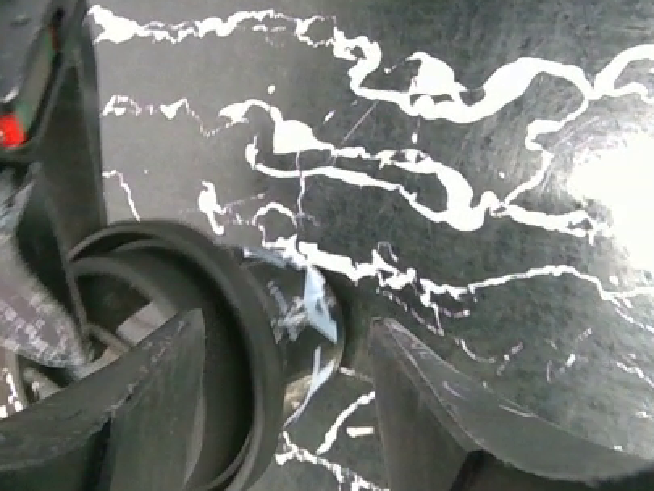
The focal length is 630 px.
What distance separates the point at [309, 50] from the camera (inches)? I'd estimate 10.3 in.
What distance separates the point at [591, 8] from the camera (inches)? I'd estimate 8.8 in.
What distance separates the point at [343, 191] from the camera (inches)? I'd estimate 10.1 in.
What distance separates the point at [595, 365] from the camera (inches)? I'd estimate 8.9 in.
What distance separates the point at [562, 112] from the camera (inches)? I'd estimate 8.9 in.
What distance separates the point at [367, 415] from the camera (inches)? I'd estimate 10.1 in.
